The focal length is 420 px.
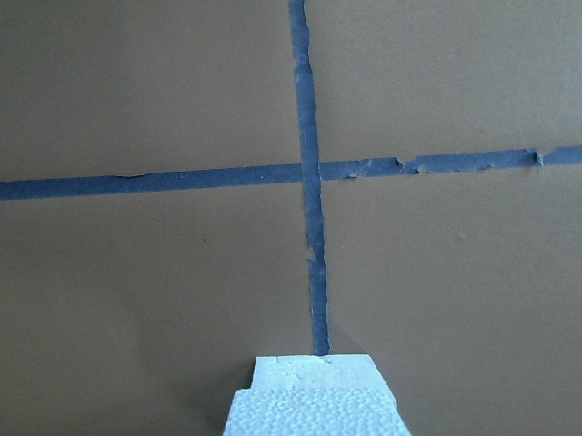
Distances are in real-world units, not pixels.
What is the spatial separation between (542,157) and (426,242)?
0.081 meters

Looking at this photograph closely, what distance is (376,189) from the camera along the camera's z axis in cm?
23.0

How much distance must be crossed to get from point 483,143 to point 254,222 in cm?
13.3

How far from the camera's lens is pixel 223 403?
0.227 meters

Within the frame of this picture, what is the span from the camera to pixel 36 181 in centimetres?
22.2

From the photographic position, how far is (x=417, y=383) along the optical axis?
0.762ft

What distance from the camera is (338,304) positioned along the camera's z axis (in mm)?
230

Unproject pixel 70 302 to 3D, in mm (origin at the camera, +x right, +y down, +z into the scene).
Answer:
(-117, 44, 223)

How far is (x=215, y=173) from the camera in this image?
0.742ft

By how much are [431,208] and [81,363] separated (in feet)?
0.674

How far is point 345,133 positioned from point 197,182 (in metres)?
0.083

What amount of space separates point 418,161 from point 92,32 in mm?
187

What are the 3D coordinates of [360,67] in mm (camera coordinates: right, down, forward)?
(37, -83, 230)

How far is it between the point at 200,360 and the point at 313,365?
2.40 inches

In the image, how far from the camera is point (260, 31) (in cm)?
22.7

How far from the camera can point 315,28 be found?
228 millimetres

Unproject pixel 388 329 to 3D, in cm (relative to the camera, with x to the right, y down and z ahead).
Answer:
(5.3, 5.9, 23.1)

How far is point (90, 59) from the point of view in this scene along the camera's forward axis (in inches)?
8.77
